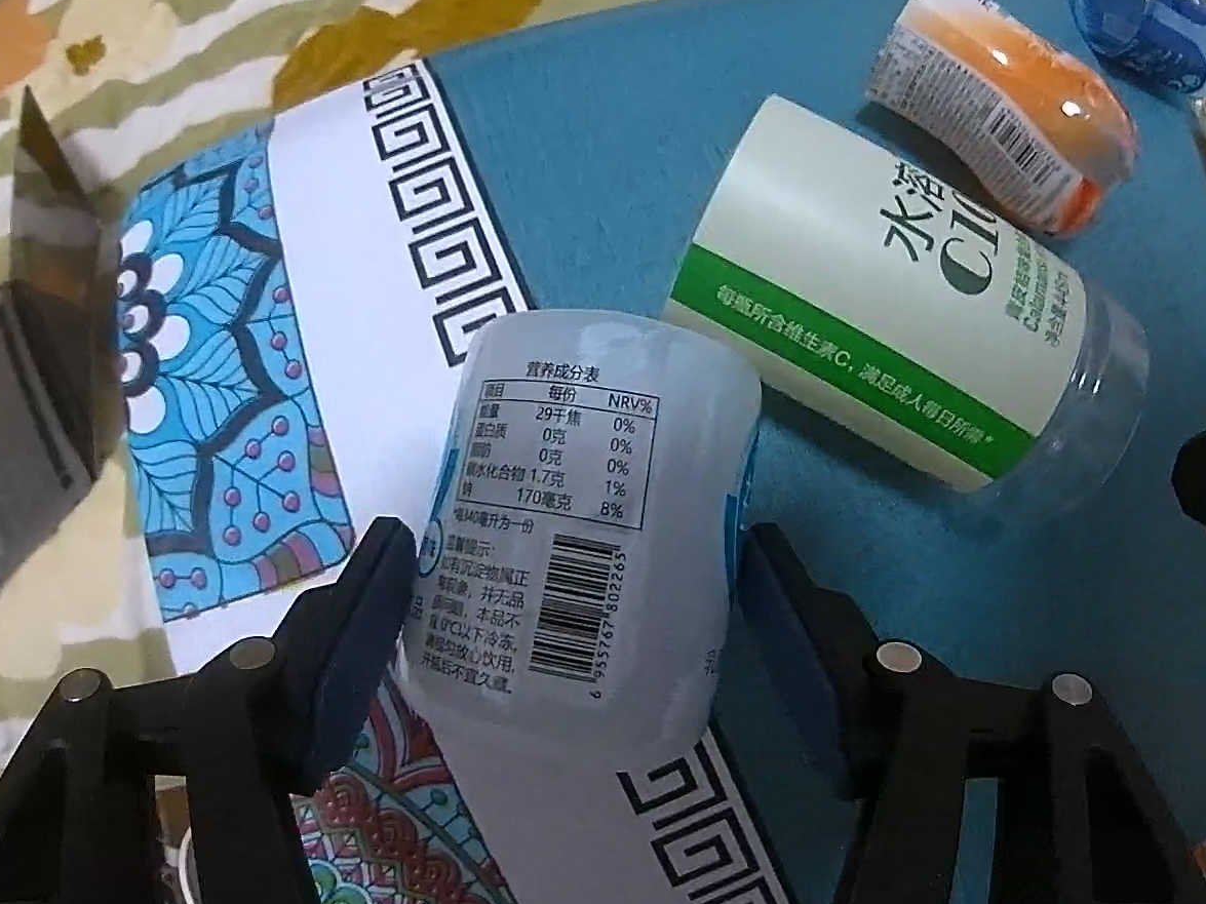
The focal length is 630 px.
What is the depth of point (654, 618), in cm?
9.1
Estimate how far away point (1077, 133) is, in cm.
13.0
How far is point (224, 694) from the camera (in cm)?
6.2
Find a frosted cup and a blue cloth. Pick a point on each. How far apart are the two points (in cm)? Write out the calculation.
Frosted cup: pixel (569, 614), depth ≈ 8.9 cm
Blue cloth: pixel (603, 127), depth ≈ 18.8 cm
Difference across the image ≈ 11.3 cm
Depth difference = 18.8 - 8.9 = 9.9 cm
Total distance = √(difference across the image² + depth difference²) = √(11.3² + 9.9²) = 15.0 cm
